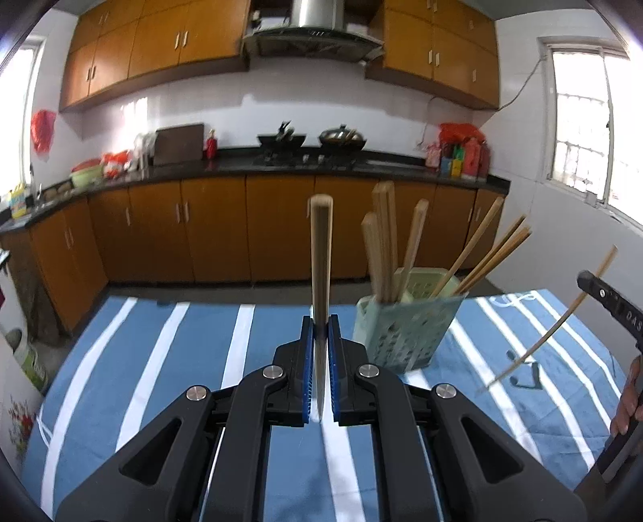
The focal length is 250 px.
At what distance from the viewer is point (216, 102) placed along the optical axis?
1448 millimetres

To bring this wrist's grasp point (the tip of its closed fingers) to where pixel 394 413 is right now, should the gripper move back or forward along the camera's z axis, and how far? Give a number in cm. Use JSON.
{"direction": "back", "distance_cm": 7.6}

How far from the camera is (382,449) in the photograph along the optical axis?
0.140 ft

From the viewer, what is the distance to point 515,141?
1340 millimetres

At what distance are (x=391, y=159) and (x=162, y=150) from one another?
181.6cm

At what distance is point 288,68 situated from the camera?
142.0 cm

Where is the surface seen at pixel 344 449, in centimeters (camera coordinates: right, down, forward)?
(2.8, 21.7, 22.3)

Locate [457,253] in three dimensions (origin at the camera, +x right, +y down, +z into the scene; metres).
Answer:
(1.070, -0.055, 1.728)

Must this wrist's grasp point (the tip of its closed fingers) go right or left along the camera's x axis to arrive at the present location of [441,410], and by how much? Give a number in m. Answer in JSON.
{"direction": "right", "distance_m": 0.033}

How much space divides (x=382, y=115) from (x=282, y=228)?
1238 millimetres

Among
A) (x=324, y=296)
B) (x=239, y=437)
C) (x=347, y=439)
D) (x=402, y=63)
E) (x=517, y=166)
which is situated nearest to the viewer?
(x=239, y=437)

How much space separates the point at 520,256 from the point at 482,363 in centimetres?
171.7

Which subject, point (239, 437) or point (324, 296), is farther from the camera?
point (324, 296)

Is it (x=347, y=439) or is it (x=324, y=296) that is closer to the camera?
(x=324, y=296)

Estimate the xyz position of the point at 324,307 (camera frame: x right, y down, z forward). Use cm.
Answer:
(0.2, 2.0, 10.7)

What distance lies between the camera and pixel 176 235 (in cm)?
130.4

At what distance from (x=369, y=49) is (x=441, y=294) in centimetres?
167.0

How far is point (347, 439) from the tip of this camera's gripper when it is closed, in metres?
0.21

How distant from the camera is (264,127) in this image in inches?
63.42

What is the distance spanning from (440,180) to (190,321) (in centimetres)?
159.0

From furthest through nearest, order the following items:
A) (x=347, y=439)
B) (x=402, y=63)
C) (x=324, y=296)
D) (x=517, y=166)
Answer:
(x=517, y=166), (x=402, y=63), (x=347, y=439), (x=324, y=296)

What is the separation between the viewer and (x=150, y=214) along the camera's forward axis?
47.55 inches

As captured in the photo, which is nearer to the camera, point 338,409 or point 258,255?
point 338,409

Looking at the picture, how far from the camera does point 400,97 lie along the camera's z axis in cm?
163.4

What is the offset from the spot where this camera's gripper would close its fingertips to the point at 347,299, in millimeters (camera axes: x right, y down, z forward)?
(165, 209, 1400)

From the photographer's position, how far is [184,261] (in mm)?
1394

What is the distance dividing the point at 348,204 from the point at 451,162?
1107mm
